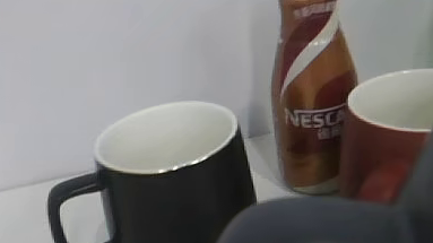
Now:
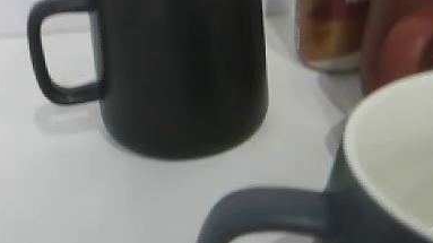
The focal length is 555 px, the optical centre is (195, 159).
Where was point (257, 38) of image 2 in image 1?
[248, 192]
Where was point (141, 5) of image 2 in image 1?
[147, 186]
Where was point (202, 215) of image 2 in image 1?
out of view
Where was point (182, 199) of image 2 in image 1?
out of view
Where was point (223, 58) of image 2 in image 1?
[221, 217]
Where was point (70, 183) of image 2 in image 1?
out of view
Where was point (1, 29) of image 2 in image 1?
[11, 181]
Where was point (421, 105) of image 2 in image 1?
out of view
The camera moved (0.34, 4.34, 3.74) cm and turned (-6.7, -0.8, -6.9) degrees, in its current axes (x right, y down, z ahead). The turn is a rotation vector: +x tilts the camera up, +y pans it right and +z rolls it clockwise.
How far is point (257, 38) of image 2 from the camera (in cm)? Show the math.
Match in image 1: (248, 192)
Lens distortion: small
Corrected for the turn = (248, 192) rotated by (6.7, 0.8, 6.9) degrees = (255, 134)
Parallax in y = 134 - 38 = 96 px
Pixels from centre = 134 - 159 = -25 px
Depth = (focal length * move down - pixels from centre * move ahead) / parallax = (555 * 4.34 - (-25) * 3.74) / 96 = (2408.7 - (-93.5)) / 96 = 2502.2 / 96 = 26.1 cm
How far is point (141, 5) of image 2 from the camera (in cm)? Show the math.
Match in image 1: (147, 186)
Lens distortion: small
Corrected for the turn = (147, 186) rotated by (6.7, 0.8, 6.9) degrees = (156, 116)
Parallax in y = 116 - 5 = 111 px
Pixels from centre = 116 - 159 = -43 px
Depth = (focal length * move down - pixels from centre * move ahead) / parallax = (555 * 4.34 - (-43) * 3.74) / 111 = (2408.7 - (-160.82)) / 111 = 2569.52 / 111 = 23.1 cm
